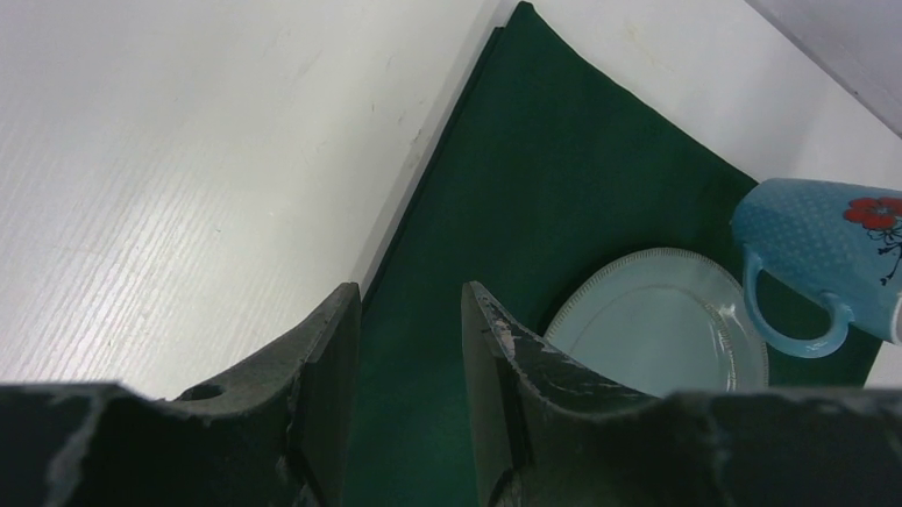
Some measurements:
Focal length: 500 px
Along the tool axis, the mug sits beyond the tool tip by 10.2 cm.
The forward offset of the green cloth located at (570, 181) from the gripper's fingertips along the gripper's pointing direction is 17.2 cm.
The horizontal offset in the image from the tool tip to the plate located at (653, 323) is 18.1 cm right.
